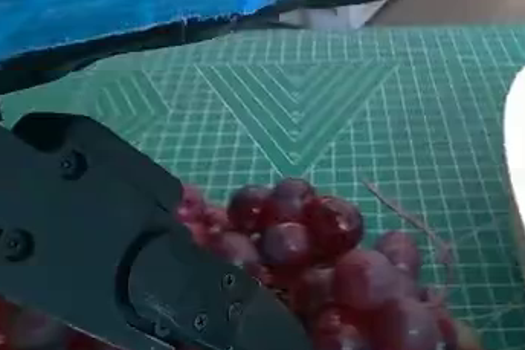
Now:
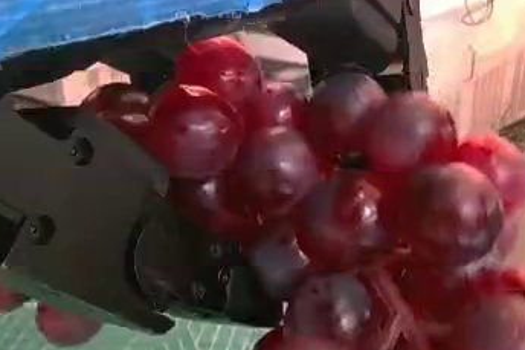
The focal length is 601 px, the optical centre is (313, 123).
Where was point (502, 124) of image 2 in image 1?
out of view
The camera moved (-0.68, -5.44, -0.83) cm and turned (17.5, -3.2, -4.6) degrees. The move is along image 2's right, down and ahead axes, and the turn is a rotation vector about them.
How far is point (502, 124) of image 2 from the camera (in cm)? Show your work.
Match in image 1: out of view, so can't triangulate
Depth ~ 288.8 cm
